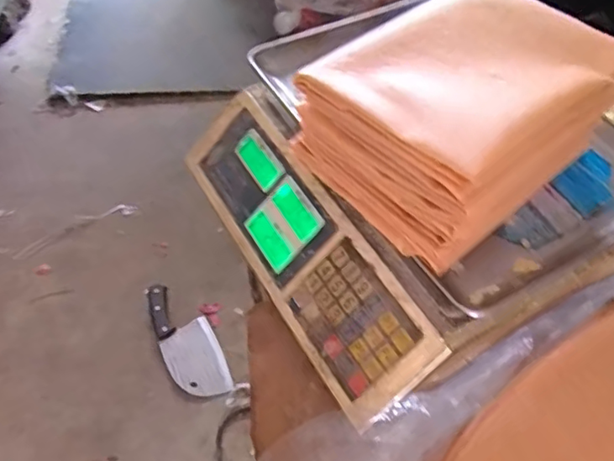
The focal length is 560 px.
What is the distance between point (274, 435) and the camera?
475mm

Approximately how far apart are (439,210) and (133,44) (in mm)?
1251

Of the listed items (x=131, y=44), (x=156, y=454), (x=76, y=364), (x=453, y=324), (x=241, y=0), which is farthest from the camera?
(x=241, y=0)

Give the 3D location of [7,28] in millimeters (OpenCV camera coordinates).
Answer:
(-746, -501, 1524)

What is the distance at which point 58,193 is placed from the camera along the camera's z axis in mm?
1256

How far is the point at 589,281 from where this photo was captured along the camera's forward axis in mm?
438

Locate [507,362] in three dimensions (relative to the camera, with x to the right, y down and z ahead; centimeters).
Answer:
(16.3, 10.7, 43.8)

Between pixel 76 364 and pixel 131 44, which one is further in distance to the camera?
pixel 131 44

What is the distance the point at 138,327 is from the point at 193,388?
0.162 metres

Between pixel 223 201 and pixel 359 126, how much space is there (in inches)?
8.13

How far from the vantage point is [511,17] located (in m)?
0.439

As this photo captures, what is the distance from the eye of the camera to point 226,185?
549 millimetres

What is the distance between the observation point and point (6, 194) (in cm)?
125.0

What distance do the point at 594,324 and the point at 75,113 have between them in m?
1.259

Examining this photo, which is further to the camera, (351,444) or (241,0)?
(241,0)

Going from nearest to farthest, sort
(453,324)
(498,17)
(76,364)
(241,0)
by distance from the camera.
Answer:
(453,324)
(498,17)
(76,364)
(241,0)

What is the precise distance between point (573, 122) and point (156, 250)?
34.96 inches

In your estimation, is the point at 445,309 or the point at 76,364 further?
the point at 76,364

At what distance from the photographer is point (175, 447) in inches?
34.79

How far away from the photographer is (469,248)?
395mm

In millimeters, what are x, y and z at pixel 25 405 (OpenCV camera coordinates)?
(-453, 286, 924)

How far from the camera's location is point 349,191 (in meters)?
0.420

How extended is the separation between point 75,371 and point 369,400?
73.3cm
